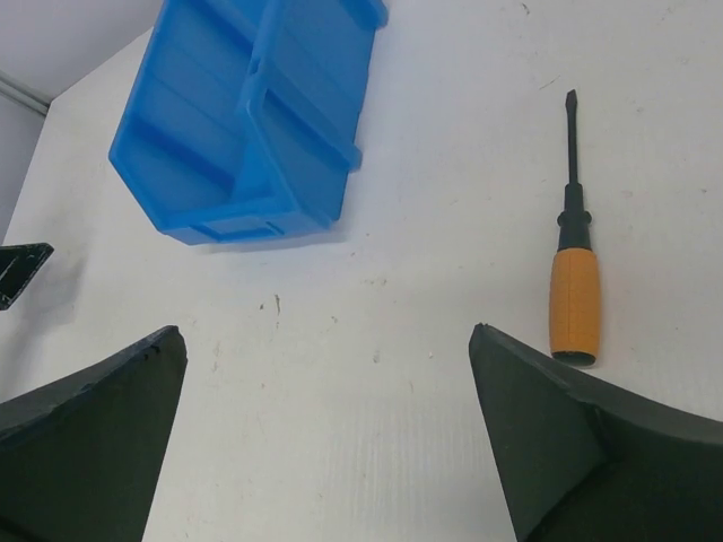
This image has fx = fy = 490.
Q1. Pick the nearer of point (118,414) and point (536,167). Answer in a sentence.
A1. Between point (536,167) and point (118,414), the nearer to the camera turns out to be point (118,414).

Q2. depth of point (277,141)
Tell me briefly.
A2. The camera's distance to point (277,141) comes out to 0.298 m.

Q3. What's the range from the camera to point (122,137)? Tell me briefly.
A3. Point (122,137) sits 0.353 m from the camera.

